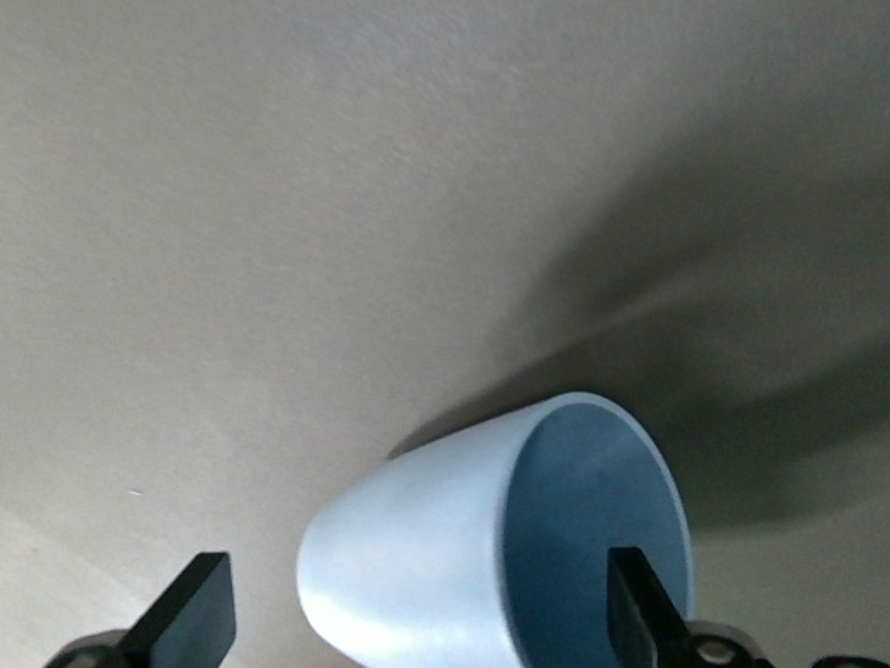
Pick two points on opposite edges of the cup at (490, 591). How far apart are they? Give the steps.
Actual size ≈ 10.2 cm
Endpoints: (345, 653), (682, 511)
Apparent size = sqrt((682 - 345)^2 + (653 - 511)^2) = 366 px
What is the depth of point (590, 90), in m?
0.135
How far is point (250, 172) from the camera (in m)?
0.182
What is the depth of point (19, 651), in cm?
67.2
